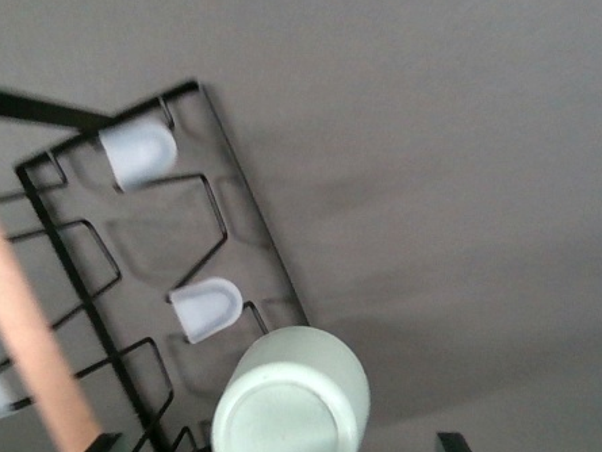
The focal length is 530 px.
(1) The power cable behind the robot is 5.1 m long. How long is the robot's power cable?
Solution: The power cable is 5.1 m long.
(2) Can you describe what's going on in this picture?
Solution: A black wire rack with white plastic end pieces sits against a plain grey surface, with a pale green cup beside it at the bottom. A blurry tan bar crosses the left side, and dark gripper tips peek in along the bottom edge.
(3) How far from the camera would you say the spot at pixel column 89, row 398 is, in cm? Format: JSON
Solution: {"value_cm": 35.1}
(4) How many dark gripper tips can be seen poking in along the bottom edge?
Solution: There are two gripper tips.
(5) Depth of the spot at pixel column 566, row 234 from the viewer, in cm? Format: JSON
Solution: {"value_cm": 33.5}
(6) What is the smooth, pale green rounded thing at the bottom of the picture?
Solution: A cup
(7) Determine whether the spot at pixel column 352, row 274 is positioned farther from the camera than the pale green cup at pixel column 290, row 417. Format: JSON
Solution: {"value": true}
